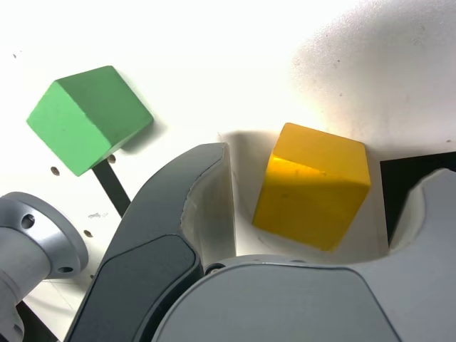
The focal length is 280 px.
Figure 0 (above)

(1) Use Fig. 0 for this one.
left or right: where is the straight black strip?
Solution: left
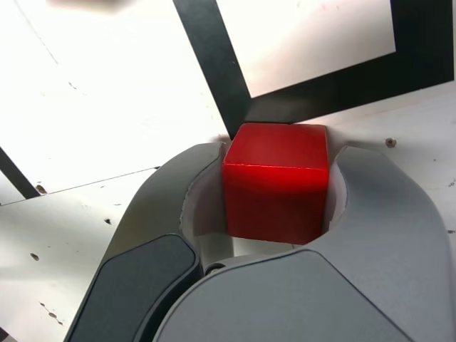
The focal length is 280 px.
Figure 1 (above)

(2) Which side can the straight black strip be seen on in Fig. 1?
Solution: left
